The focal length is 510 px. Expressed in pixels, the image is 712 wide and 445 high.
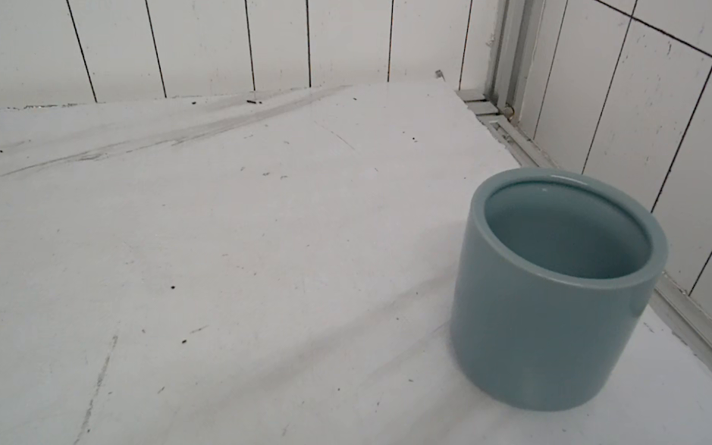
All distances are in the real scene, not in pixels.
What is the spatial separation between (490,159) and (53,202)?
1.007 feet

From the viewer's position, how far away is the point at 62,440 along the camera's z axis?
0.21 metres

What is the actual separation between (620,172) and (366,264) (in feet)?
0.79

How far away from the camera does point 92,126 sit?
0.42 metres

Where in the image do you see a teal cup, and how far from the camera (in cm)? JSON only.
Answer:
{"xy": [556, 296], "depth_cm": 17.9}

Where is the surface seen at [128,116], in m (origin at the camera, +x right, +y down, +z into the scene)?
(-0.187, -0.081, 0.439)

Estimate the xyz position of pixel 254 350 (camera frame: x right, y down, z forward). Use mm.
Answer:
(-48, 58, 244)

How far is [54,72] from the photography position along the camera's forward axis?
445mm

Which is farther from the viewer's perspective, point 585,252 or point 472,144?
point 472,144

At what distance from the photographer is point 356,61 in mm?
499

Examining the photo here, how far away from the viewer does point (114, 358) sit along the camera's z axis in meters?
0.24

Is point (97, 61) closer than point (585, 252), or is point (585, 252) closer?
point (585, 252)

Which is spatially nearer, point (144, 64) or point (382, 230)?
point (382, 230)

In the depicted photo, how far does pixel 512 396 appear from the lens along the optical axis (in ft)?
0.71

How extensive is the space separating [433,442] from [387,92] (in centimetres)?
35.2

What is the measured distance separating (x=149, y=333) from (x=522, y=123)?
0.41m

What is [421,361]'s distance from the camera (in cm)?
24.1

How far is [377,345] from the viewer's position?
0.25 meters
